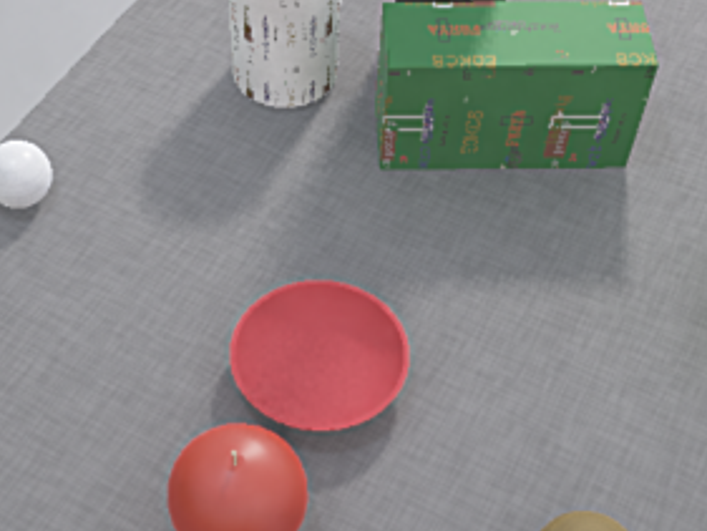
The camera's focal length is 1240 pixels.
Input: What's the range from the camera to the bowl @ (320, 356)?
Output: About 0.733m
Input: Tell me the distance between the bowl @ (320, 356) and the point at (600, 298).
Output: About 0.179m
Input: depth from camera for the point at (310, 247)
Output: About 0.788m
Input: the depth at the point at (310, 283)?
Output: About 0.743m
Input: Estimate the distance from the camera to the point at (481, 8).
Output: About 0.791m
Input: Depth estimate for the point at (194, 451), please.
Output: About 0.626m
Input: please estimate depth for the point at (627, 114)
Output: About 0.799m
